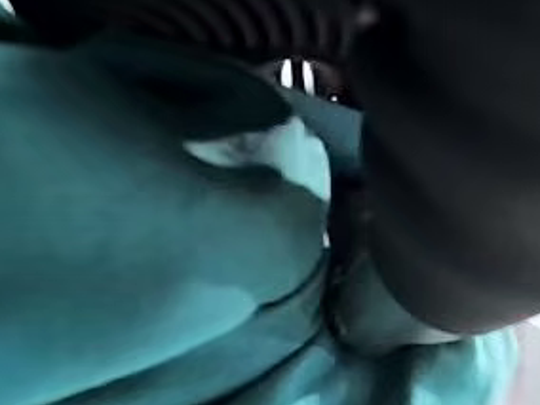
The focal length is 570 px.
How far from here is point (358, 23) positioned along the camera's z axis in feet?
0.23

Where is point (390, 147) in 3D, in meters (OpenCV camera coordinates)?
(0.015, -0.007, 0.074)

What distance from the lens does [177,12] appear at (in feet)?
0.27

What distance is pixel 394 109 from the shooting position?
2.79 inches

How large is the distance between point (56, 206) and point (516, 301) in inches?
2.48

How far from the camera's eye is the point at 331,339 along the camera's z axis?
0.308 feet

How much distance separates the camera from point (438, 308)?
80mm

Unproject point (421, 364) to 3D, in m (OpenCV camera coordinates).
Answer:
(0.026, 0.028, 0.096)

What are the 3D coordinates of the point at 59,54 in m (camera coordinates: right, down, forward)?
(-0.028, -0.019, 0.081)

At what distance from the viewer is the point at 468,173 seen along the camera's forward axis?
0.229 feet

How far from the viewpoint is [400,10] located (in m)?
0.07

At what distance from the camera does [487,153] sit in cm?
6.7

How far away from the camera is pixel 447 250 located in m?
0.08
